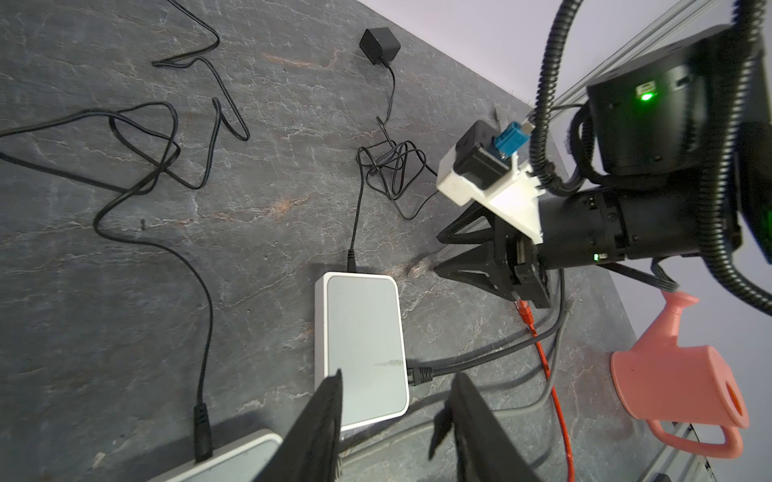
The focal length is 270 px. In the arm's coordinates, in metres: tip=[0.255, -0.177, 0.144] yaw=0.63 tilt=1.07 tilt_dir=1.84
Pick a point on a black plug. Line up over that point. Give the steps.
Black plug: at (419, 376)
Going straight down, the gripper lands at: (286, 395)
Error right in the picture ≈ 0.107 m
Error up in the picture ≈ 0.014 m
Picture right, in the arm's axes = (cos(yaw), sin(yaw)) = (cos(0.63), sin(0.63)) = (0.808, 0.589)
Picture up, in the arm's axes = (-sin(yaw), cos(yaw)) = (-0.589, 0.808)
Move = error right × picture right + error up × picture up = 0.107 × (0.808, 0.589) + 0.014 × (-0.589, 0.808) = (0.078, 0.074) m
Goal = tip + move = (0.255, -0.177) + (0.078, 0.074) = (0.333, -0.103) m
Distance to move = √(0.078² + 0.074²) = 0.108 m
Already lined up (within 0.02 m)? 0.108 ≥ 0.02, so no
